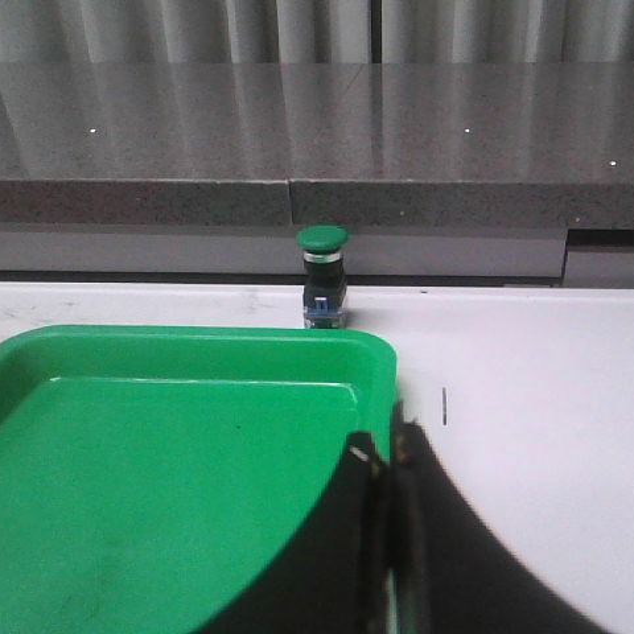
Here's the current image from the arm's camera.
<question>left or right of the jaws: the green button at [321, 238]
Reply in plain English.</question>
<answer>With respect to the fingers, the green button at [321, 238] is located on the left.</answer>
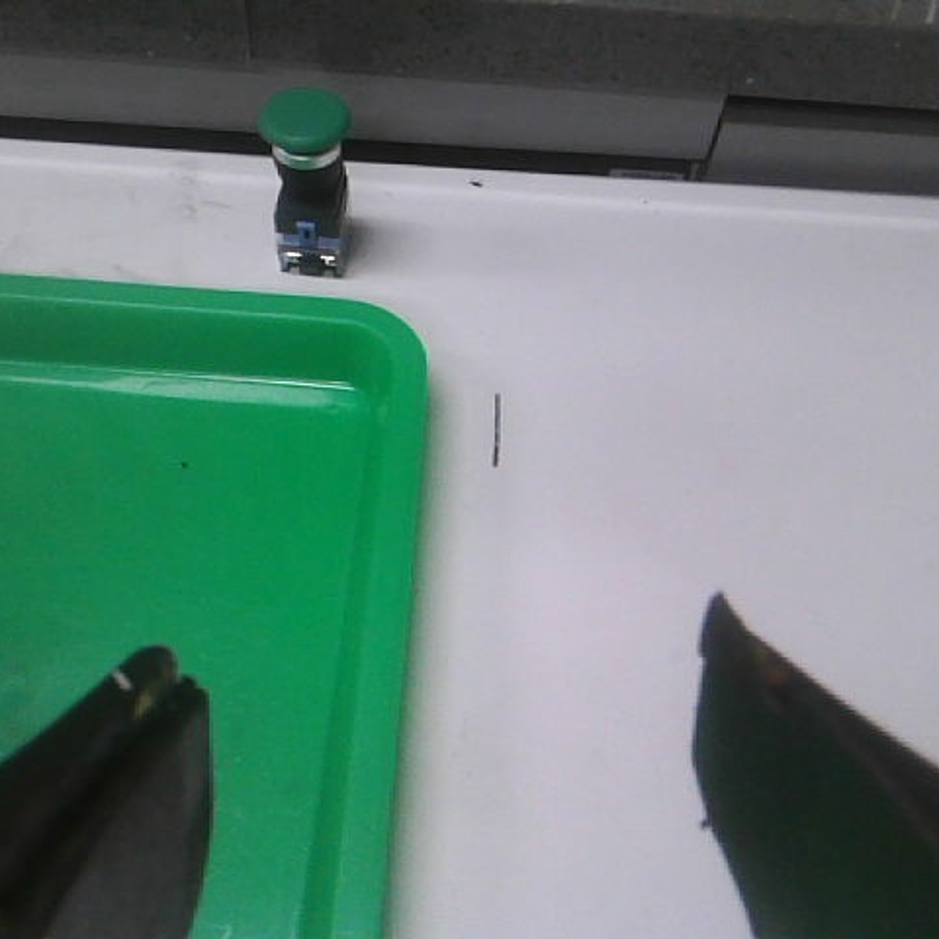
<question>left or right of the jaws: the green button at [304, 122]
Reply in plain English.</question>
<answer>With respect to the fingers, the green button at [304, 122] is located on the left.</answer>
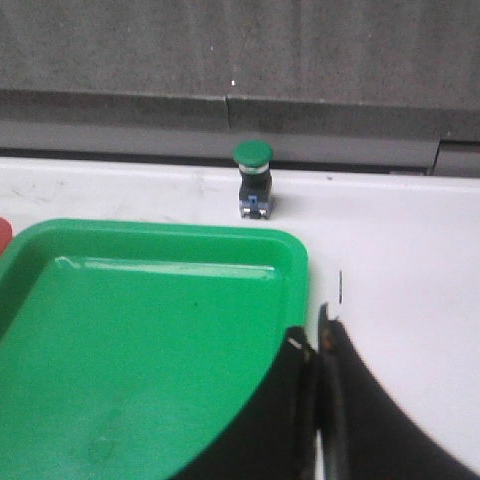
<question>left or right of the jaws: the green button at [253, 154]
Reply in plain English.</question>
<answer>With respect to the fingers, the green button at [253, 154] is located on the left.</answer>
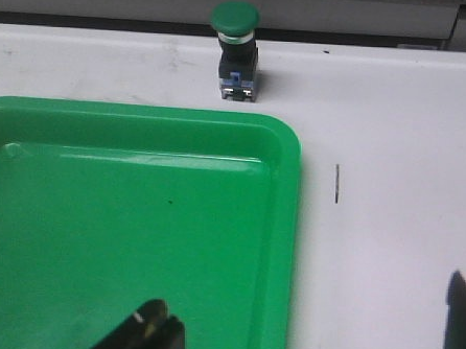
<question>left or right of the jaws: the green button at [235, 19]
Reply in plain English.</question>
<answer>With respect to the fingers, the green button at [235, 19] is located on the left.</answer>
